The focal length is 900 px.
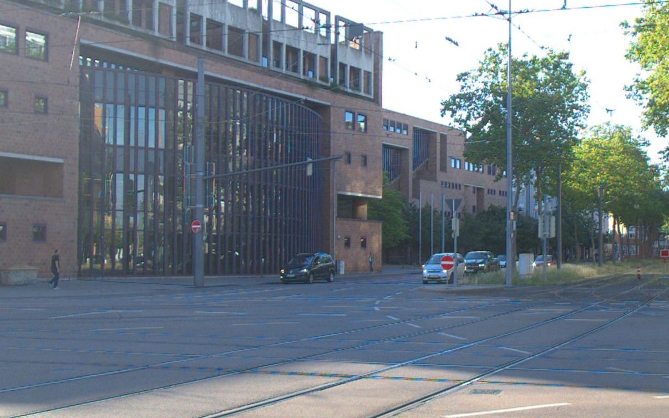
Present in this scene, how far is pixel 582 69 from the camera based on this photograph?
6545 centimetres

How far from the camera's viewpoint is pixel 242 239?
58.5 m

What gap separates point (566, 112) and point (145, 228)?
85.1 feet

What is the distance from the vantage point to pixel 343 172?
2892 inches

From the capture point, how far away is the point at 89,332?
19870 mm

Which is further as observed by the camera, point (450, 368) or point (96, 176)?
point (96, 176)

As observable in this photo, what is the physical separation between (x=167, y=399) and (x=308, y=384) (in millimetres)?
1913

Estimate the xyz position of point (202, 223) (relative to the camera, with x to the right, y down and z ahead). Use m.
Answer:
(-6.96, 0.76, 48.29)

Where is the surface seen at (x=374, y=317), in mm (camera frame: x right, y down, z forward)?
(1044, 2699, 23290)

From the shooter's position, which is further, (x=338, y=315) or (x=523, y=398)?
(x=338, y=315)

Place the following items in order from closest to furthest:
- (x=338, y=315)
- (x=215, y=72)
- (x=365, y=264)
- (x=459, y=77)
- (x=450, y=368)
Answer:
(x=450, y=368)
(x=338, y=315)
(x=459, y=77)
(x=215, y=72)
(x=365, y=264)

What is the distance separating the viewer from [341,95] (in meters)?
74.2

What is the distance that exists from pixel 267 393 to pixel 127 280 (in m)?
44.5

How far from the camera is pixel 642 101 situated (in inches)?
1940

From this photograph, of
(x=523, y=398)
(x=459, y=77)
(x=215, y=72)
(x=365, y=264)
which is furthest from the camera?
(x=365, y=264)

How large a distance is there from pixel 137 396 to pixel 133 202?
51656 mm

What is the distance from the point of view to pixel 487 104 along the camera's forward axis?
5217 cm

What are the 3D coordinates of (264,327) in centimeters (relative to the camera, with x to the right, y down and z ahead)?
(-156, 254, 2031)

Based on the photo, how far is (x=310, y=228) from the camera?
6642cm

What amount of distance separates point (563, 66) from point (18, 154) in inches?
1444

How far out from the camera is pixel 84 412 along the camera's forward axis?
380 inches

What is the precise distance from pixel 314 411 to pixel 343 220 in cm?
6387
